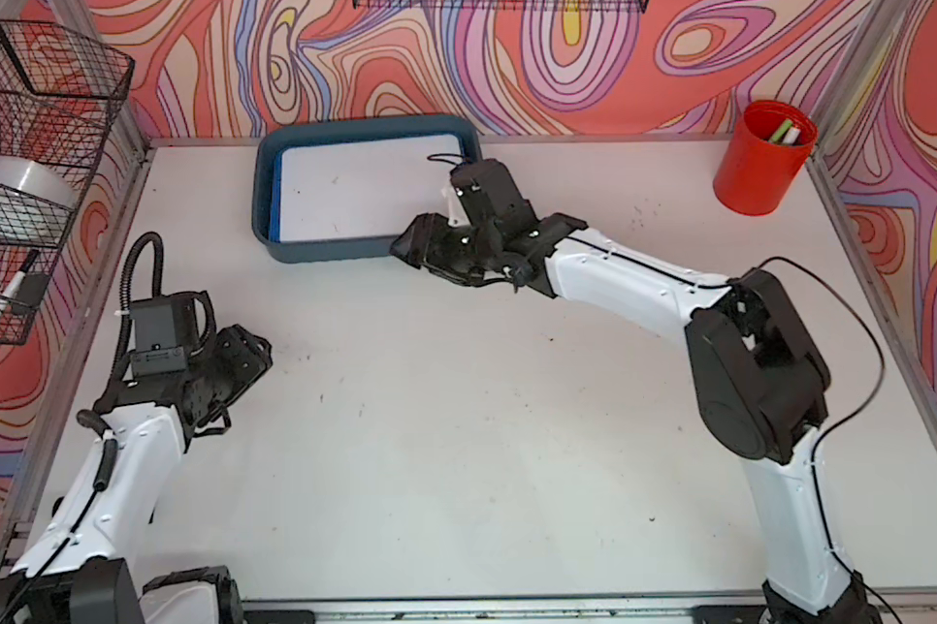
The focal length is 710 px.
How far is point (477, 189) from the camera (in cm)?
76.0
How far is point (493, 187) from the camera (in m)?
0.752
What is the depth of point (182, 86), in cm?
117.0
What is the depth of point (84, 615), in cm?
40.7
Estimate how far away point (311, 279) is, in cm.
110.4
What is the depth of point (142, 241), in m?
0.705
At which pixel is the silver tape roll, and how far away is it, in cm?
(33, 194), 71.1 cm
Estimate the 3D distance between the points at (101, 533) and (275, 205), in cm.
66.7
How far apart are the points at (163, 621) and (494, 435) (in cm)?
45.8
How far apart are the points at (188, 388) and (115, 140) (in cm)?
71.9
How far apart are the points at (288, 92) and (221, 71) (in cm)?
11.1
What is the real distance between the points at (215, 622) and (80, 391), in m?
0.427
